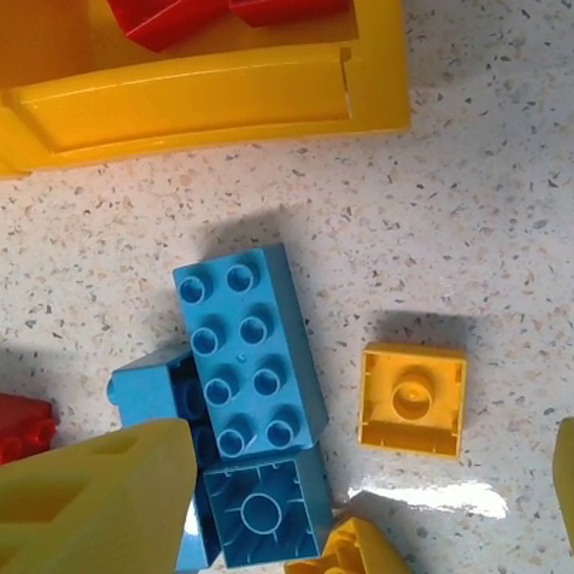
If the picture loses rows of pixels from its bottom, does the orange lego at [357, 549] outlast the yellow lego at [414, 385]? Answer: No
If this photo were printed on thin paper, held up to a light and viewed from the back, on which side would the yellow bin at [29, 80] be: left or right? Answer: Right
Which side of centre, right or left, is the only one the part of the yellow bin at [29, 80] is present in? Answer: Left
